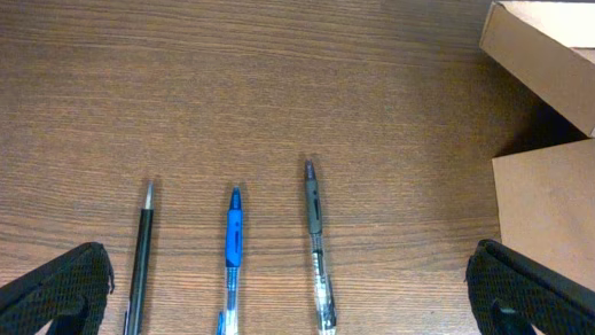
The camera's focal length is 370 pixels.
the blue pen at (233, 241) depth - 0.273 m
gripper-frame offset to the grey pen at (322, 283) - 0.021 m to the right, 0.154 m down, 0.128 m forward
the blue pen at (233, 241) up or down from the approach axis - down
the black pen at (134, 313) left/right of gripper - left
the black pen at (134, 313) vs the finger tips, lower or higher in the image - lower
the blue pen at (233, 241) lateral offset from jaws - 0.045 m to the left
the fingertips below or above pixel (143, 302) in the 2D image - above
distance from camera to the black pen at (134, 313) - 0.262 m
